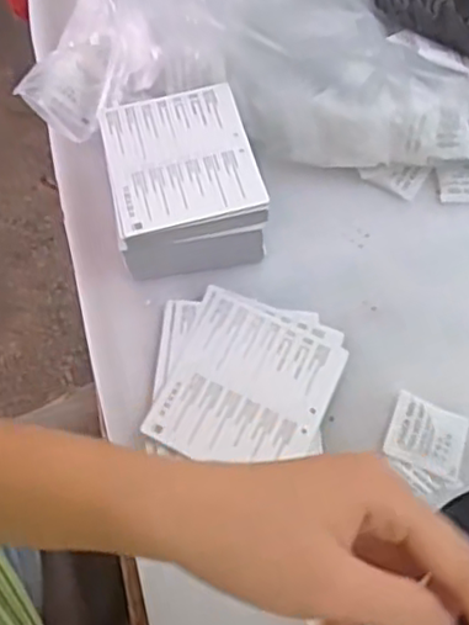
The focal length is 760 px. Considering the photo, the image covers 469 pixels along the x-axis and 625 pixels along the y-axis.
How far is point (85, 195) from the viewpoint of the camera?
1.730ft

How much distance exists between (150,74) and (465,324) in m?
0.263

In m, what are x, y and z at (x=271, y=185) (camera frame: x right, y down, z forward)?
(0.026, -0.089, 0.527)

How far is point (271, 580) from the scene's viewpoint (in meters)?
0.277

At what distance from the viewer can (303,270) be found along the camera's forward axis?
50.8 cm

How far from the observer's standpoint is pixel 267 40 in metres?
0.486

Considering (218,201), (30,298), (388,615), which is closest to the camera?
(388,615)

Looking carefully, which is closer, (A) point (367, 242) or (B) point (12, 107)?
(A) point (367, 242)

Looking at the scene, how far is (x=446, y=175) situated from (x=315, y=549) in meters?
0.335

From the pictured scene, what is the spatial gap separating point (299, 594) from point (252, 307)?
0.758 ft

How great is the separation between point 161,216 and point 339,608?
9.65 inches

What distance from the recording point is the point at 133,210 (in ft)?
1.501

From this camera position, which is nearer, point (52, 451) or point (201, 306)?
point (52, 451)

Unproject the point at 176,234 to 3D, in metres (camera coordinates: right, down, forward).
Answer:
(-0.035, -0.048, 0.459)

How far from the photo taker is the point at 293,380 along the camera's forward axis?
1.530 ft

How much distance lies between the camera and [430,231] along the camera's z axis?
52.4cm

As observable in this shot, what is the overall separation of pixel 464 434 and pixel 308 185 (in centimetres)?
18.9

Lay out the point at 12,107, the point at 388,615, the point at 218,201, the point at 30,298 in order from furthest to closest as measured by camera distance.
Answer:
1. the point at 12,107
2. the point at 30,298
3. the point at 218,201
4. the point at 388,615

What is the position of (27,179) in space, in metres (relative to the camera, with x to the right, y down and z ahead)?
(-0.417, -0.267, 1.484)

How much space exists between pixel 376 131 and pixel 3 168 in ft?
3.762

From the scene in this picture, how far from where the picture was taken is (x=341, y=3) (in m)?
0.489

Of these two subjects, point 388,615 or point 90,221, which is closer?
point 388,615

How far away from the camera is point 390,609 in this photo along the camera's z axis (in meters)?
0.277
